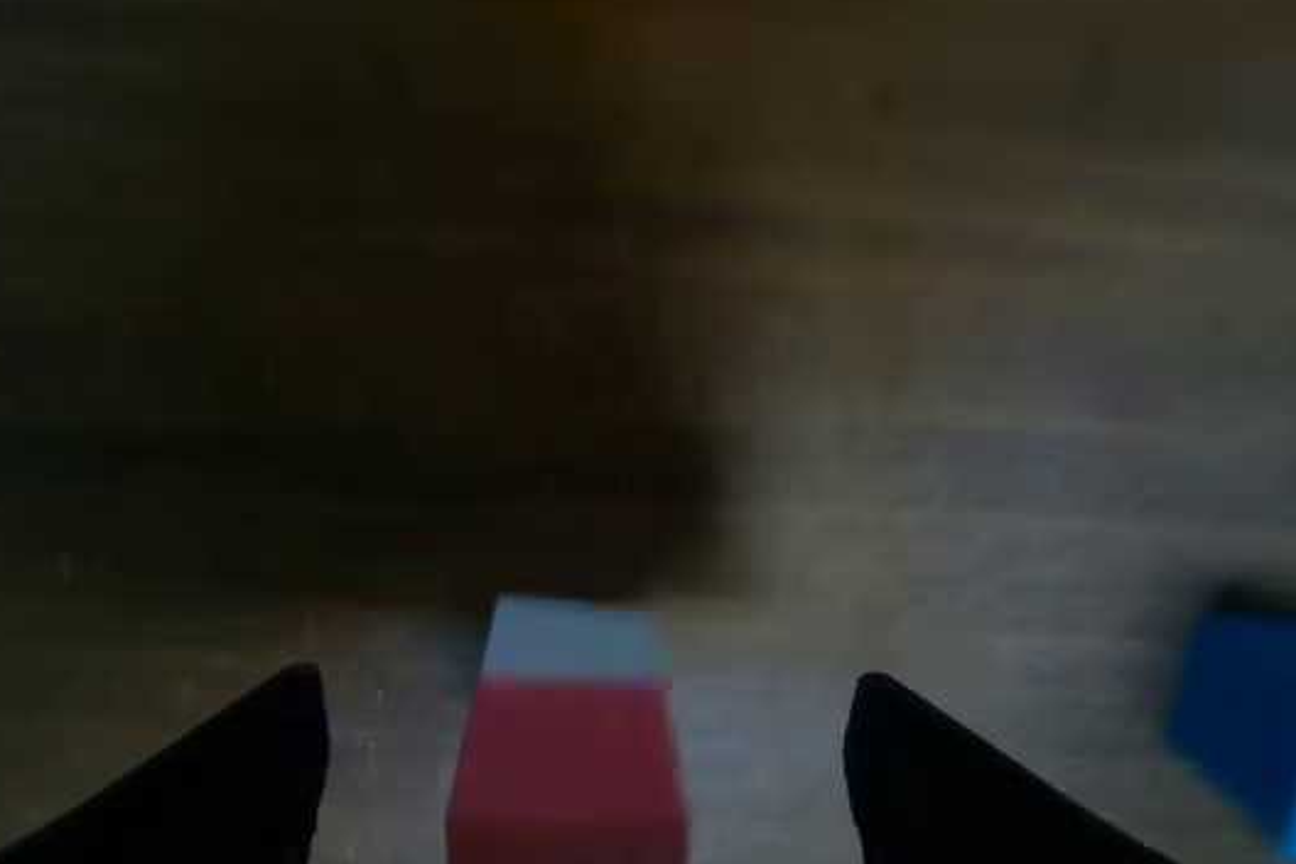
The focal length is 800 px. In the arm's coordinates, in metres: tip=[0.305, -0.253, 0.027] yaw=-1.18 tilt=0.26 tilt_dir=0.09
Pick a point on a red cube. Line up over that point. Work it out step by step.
Red cube: at (573, 767)
Spot straight below the gripper: (578, 721)
Gap right in the image ≈ -0.001 m
Gap up in the image ≈ -0.002 m
Image right, in the arm's axes = (cos(yaw), sin(yaw)) = (cos(-1.18), sin(-1.18)) = (0.381, -0.925)
Image up, in the arm's axes = (-sin(yaw), cos(yaw)) = (0.925, 0.381)
Move = gap right * image right + gap up * image up = -0.001 * (0.381, -0.925) + (-0.002) * (0.925, 0.381) = (-0.002, 0.000) m
New position = tip + move = (0.305, -0.253) + (-0.002, 0.000) = (0.303, -0.253) m
Distance to move = sqrt((-0.002)^2 + 0.000^2) = 0.002 m
Lined up to begin with (within 0.02 m)? 0.002 < 0.02, so yes
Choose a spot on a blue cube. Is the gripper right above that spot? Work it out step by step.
Blue cube: at (1282, 705)
Spot straight below the gripper: (578, 721)
Gap right in the image ≈ 0.106 m
Gap up in the image ≈ -0.011 m (measured in the arm's xy plane; from this camera angle, the point appears above the landing spot)
Image right, in the arm's axes = (cos(yaw), sin(yaw)) = (cos(-1.18), sin(-1.18)) = (0.381, -0.925)
Image up, in the arm's axes = (-sin(yaw), cos(yaw)) = (0.925, 0.381)
Move = gap right * image right + gap up * image up = 0.106 * (0.381, -0.925) + (-0.011) * (0.925, 0.381) = (0.030, -0.102) m
New position = tip + move = (0.305, -0.253) + (0.030, -0.102) = (0.335, -0.355) m
Distance to move = sqrt(0.030^2 + (-0.102)^2) = 0.106 m
Lined up (within 0.02 m)? 0.106 >= 0.02, so no
